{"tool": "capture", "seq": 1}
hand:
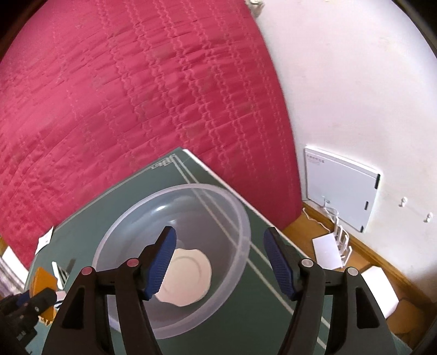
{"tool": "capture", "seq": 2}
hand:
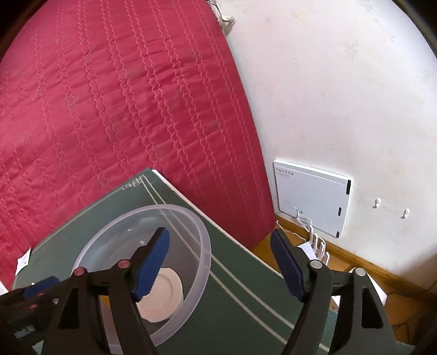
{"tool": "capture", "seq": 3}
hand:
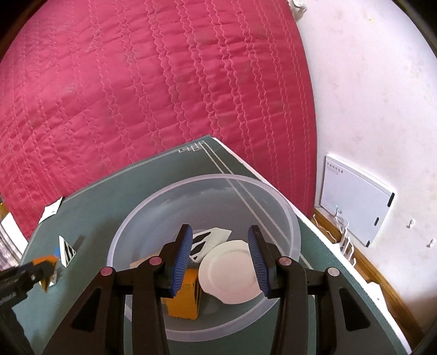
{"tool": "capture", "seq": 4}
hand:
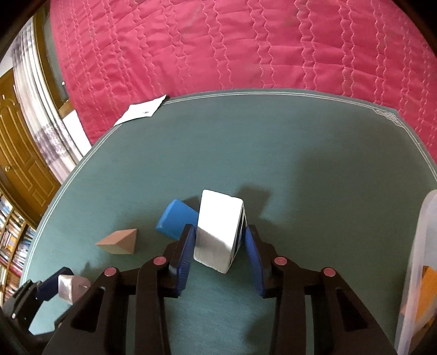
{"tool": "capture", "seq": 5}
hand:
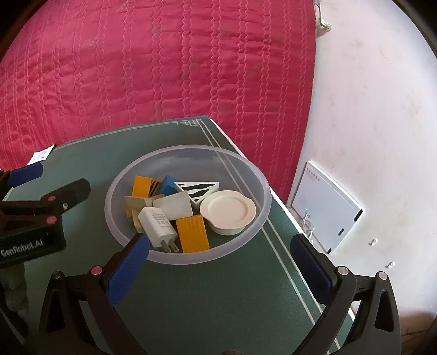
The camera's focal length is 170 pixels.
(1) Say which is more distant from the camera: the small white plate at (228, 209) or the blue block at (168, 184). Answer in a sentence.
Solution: It would be the blue block.
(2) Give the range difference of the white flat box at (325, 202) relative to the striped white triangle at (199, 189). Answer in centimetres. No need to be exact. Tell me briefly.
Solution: By about 50 cm.
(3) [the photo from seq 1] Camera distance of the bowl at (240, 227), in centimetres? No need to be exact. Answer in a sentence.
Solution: I'd estimate 16 cm.
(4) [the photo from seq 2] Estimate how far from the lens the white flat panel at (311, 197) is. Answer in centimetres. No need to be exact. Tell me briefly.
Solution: 69 cm from the camera.
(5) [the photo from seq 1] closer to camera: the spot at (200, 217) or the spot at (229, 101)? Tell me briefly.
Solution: The spot at (200, 217), by the look of it.
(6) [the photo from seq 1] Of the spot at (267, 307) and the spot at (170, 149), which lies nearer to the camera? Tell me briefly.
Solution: Going with the spot at (267, 307).
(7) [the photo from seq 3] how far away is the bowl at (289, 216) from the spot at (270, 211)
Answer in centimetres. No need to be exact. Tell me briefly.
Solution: Close to 5 cm.
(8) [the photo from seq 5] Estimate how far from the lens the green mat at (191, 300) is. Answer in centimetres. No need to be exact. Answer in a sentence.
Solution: It's roughly 14 cm from the lens.
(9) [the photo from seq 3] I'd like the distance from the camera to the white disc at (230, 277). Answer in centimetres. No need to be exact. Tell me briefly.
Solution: 13 cm.
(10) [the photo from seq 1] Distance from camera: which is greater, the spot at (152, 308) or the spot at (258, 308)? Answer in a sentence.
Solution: The spot at (152, 308) sits farther back.
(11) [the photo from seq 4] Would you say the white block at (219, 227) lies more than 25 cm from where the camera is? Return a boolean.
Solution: False
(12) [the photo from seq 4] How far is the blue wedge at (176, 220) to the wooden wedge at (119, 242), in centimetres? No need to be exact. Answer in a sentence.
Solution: That's roughly 6 cm.
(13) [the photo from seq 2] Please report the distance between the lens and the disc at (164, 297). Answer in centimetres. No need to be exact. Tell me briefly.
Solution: Depth: 13 cm.
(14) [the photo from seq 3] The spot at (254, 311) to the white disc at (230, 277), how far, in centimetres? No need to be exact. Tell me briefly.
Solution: Roughly 4 cm.
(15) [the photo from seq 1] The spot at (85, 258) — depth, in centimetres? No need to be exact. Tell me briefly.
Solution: 24 cm or so.
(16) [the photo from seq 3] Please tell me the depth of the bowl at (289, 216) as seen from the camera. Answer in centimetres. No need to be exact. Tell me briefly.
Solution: Close to 16 cm.
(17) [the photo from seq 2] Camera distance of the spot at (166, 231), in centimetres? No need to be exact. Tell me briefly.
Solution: Approximately 11 cm.
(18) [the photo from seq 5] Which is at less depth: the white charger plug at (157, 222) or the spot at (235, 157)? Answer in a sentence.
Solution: The white charger plug at (157, 222) is nearer.
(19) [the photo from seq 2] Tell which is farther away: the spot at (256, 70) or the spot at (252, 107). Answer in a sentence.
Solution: The spot at (252, 107) sits farther back.
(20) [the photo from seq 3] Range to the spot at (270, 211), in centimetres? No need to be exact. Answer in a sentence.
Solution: That's 21 cm.
